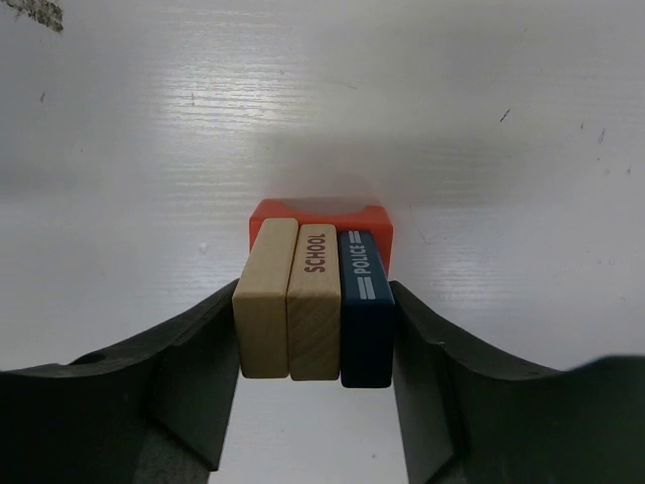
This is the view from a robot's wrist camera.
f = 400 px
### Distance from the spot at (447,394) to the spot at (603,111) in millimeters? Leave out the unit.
167

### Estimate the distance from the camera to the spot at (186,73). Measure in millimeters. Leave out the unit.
168

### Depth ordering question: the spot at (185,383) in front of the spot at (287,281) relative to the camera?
yes

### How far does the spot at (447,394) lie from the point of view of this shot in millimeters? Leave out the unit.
70

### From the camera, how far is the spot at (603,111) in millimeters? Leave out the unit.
174

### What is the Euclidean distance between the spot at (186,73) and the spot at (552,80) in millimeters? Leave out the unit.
158

